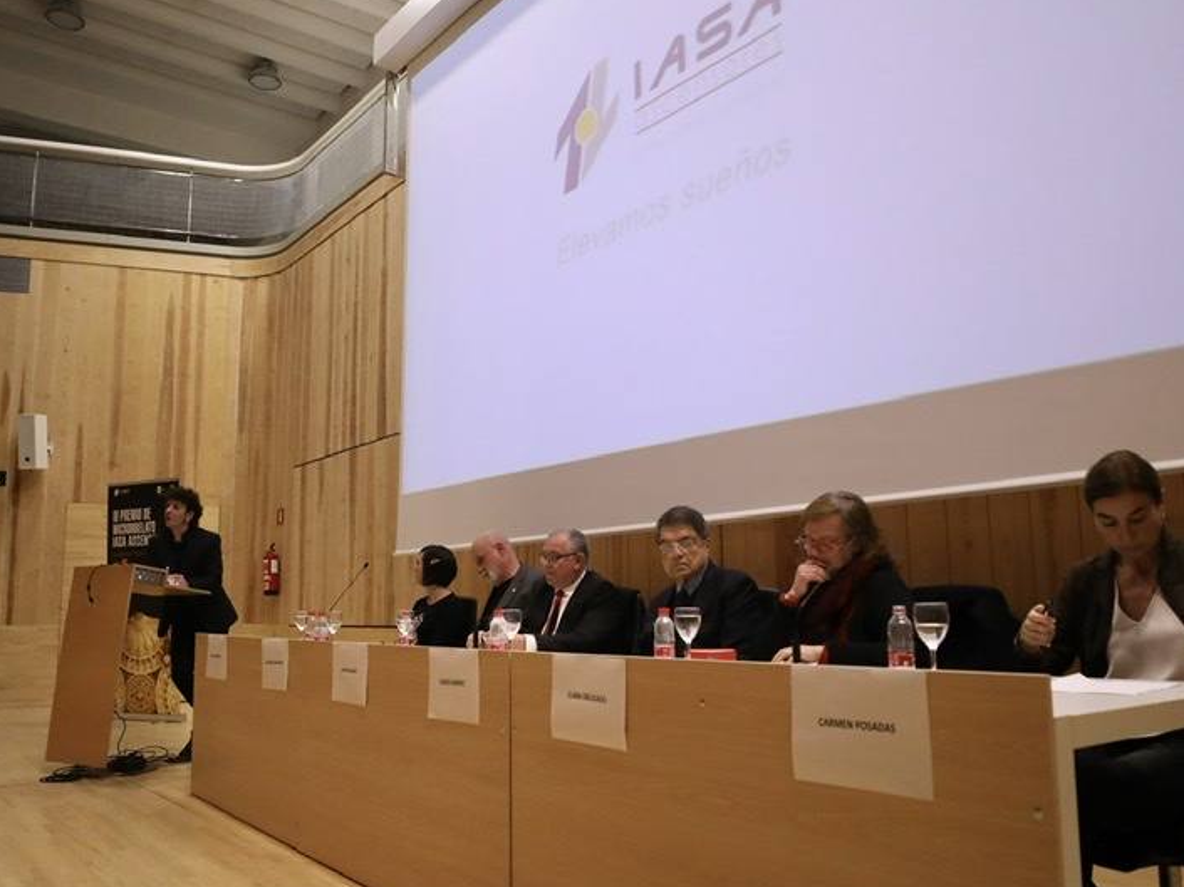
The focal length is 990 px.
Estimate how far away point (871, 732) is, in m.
1.196
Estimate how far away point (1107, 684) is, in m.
1.435
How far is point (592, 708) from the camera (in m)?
1.612
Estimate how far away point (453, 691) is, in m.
1.965
